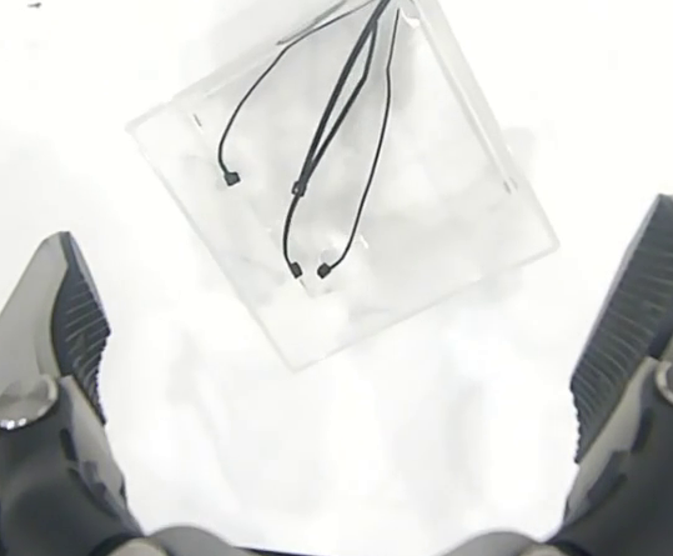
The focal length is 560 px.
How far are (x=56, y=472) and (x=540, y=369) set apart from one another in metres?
0.189

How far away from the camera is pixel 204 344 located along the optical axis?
23.5cm

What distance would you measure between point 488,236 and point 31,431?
0.161m

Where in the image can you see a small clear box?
(475, 166)

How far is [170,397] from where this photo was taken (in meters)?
0.248

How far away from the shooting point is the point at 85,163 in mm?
205

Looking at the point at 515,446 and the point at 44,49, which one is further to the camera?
the point at 515,446

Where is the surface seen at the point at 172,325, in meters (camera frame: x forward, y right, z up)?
(0.232, -0.066, -0.017)

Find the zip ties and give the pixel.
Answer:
[340, 98]

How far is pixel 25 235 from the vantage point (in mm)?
221

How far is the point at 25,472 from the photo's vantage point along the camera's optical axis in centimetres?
7.7

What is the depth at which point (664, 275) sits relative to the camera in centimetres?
9.0

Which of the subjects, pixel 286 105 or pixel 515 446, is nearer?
pixel 286 105

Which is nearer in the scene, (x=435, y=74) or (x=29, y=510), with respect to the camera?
(x=29, y=510)

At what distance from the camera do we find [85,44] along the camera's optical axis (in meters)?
0.186

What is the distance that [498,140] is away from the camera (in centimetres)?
18.8

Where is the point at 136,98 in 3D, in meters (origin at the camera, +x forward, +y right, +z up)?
(0.193, -0.071, 0.065)

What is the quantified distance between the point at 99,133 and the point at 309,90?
0.080 meters

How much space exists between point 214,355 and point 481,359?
0.108m
